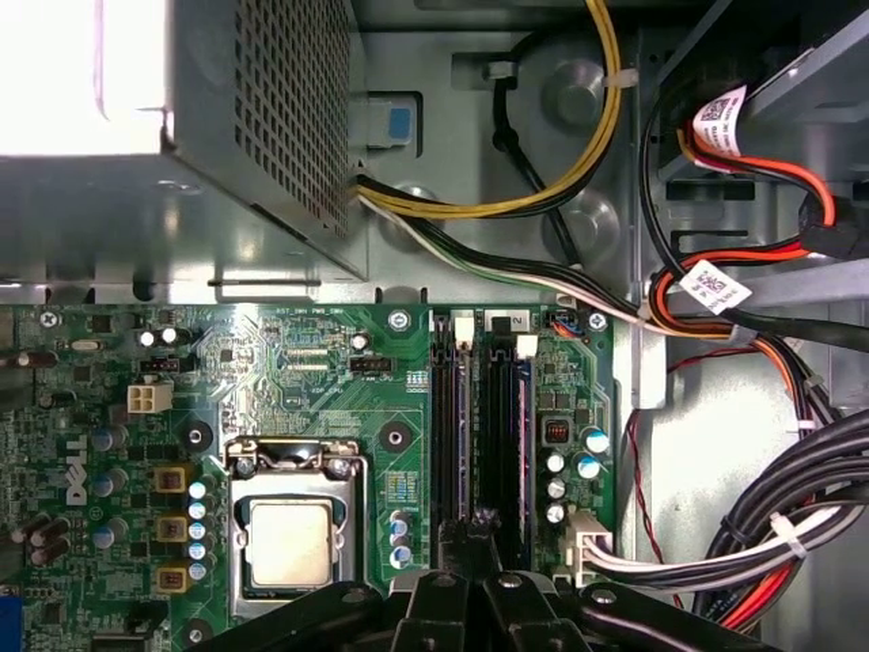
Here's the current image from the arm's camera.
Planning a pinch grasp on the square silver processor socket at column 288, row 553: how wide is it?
about 1.2 inches
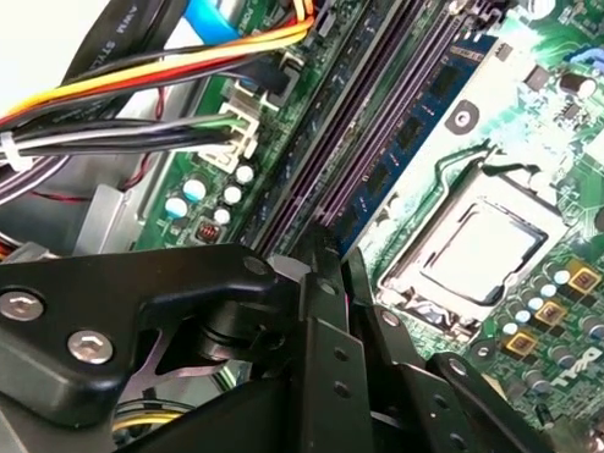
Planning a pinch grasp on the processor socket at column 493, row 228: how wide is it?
about 2.6 inches
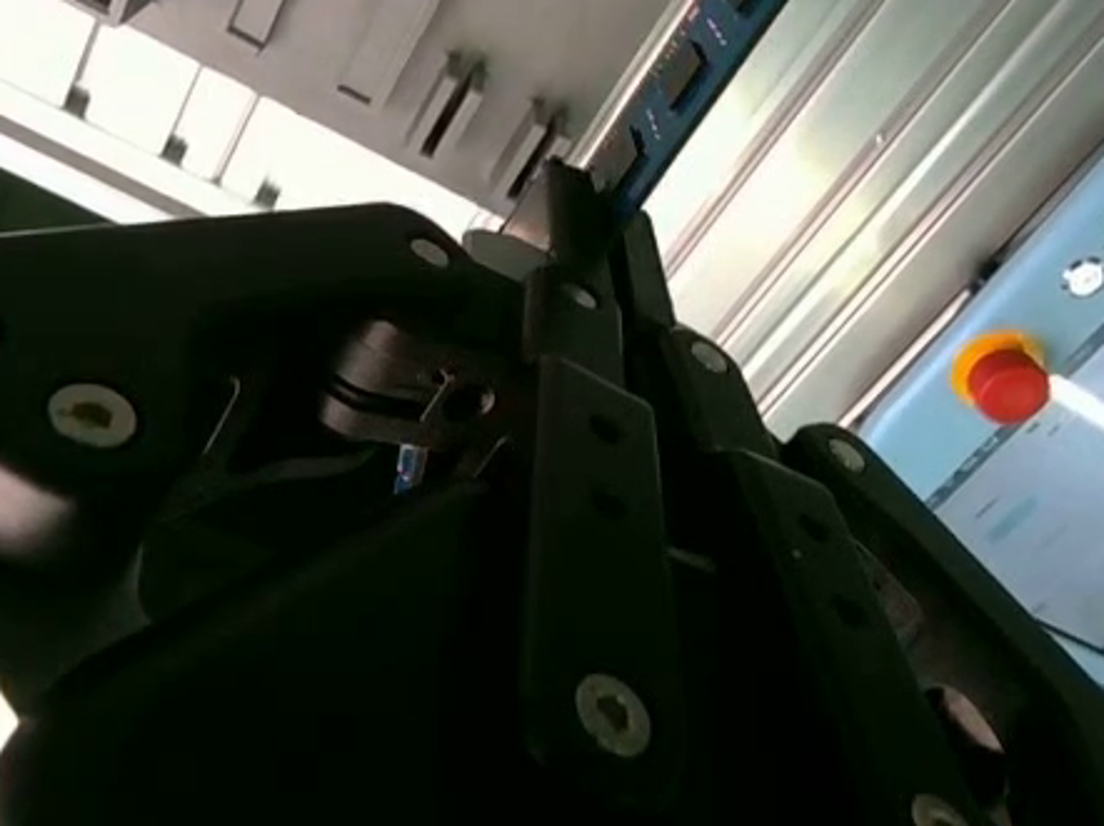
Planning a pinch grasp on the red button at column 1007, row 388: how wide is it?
about 1.2 inches
